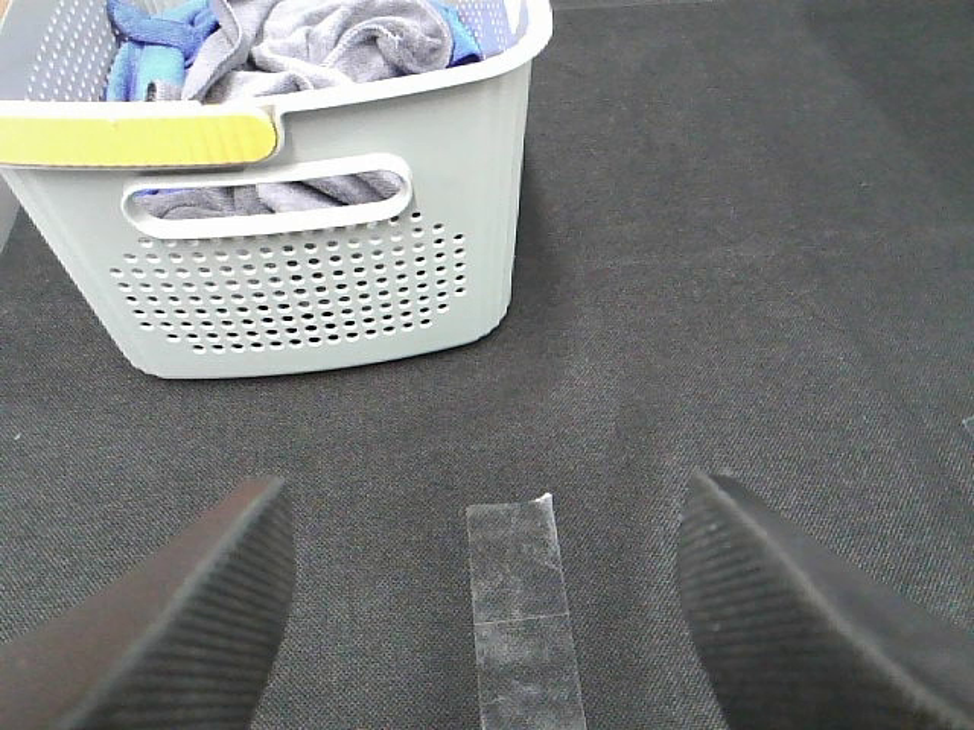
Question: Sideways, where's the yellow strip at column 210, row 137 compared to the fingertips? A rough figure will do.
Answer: left by 4 inches

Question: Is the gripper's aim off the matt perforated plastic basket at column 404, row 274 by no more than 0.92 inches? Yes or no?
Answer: no

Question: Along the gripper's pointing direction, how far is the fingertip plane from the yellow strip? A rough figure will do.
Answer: 8 inches

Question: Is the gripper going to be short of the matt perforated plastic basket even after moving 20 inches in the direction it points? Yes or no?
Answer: no

